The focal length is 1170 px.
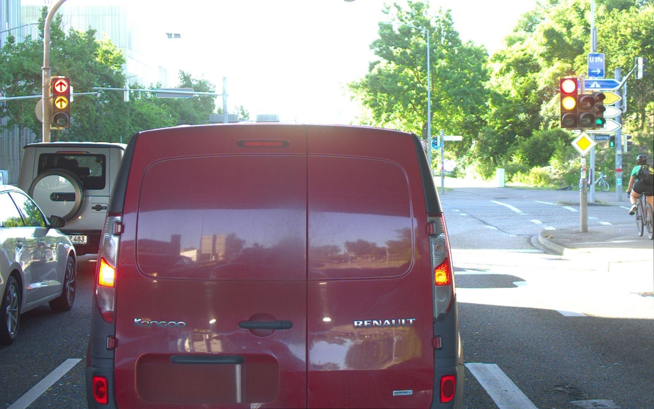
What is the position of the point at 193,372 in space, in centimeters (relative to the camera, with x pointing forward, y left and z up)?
(508, 57, -75)

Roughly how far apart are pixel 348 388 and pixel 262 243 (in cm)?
73

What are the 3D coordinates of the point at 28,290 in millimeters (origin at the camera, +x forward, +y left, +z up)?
(10495, 2668, -810)

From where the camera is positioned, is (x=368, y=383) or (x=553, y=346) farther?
(x=553, y=346)

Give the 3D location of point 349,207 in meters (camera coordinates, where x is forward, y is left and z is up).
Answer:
(5.10, -0.11, -0.03)

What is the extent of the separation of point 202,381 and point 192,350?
14cm

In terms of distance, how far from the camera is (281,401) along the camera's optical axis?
16.6ft

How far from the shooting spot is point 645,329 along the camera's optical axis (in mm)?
11697

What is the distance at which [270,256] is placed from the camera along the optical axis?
5082 mm

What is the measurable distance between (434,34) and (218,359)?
69.2 meters

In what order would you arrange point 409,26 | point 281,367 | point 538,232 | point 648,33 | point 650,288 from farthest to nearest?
1. point 409,26
2. point 648,33
3. point 538,232
4. point 650,288
5. point 281,367

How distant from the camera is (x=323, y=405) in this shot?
5095 mm

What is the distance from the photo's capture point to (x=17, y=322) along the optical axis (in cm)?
1022

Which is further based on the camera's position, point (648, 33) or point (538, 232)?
point (648, 33)

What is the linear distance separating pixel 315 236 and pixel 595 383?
4.36 m

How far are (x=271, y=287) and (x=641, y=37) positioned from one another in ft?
217

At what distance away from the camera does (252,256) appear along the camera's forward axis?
5.06m

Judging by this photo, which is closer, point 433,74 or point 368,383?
point 368,383

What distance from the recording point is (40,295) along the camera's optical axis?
11.0m

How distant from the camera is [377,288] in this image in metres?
5.11

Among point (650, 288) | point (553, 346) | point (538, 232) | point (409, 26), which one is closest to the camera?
point (553, 346)

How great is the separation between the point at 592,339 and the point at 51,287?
5280 millimetres

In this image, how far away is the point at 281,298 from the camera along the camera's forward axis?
16.8 ft
